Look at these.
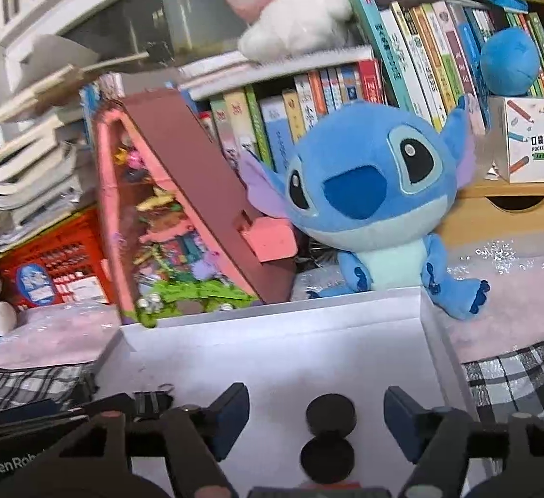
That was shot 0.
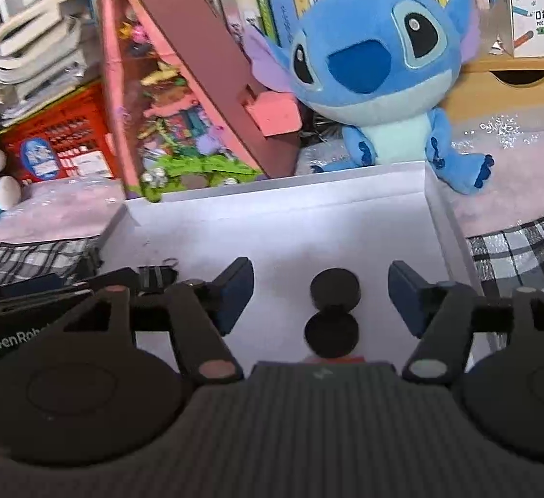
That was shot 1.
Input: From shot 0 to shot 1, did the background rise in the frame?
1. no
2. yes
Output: 2.
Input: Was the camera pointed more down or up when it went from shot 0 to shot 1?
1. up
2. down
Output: 2.
